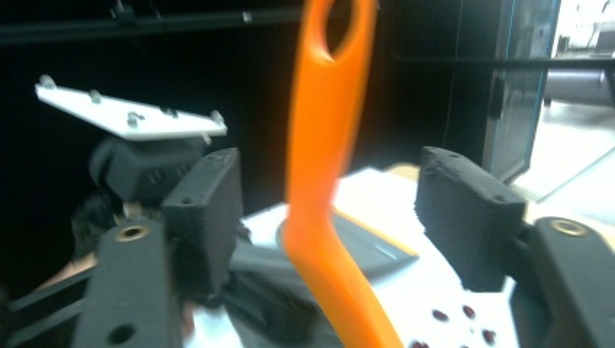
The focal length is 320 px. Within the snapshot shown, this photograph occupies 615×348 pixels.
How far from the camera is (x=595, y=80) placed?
2.388 m

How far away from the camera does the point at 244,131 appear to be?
1.080m

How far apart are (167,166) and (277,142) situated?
38.93 inches

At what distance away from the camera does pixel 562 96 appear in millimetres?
2459

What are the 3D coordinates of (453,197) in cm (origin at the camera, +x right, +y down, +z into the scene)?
(3.9, 0.6, 8.3)

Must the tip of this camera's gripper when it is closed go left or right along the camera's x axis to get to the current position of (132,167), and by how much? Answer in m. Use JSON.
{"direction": "left", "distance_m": 0.100}

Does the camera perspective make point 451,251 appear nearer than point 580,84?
Yes

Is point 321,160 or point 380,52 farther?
point 380,52

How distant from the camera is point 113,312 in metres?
0.048

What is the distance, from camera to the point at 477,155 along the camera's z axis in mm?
1450

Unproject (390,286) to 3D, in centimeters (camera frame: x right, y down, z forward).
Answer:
(9.6, 12.9, 36.1)

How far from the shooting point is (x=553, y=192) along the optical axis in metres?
1.730

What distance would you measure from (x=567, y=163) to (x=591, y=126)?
95.4 centimetres

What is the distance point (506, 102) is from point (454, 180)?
5.584ft

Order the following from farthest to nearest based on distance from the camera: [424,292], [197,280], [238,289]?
[424,292] → [238,289] → [197,280]

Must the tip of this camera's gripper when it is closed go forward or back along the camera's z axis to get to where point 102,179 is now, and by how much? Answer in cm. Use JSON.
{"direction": "forward", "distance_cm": 5.6}

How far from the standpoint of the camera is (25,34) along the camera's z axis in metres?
0.694

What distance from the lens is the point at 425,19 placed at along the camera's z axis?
129.8 centimetres

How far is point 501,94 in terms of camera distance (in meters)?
1.365

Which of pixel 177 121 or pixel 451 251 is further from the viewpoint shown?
pixel 177 121

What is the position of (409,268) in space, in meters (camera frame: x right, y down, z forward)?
(0.125, 0.116, 0.384)

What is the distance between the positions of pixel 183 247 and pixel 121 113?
0.147 m

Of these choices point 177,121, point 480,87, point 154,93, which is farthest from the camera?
point 480,87

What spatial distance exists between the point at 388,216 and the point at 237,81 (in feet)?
2.402

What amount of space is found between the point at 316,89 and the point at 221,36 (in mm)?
1001

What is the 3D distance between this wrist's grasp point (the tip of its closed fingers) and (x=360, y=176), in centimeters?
53.6

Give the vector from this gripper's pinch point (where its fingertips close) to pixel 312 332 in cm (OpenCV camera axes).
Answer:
(-0.7, 6.0, 1.9)
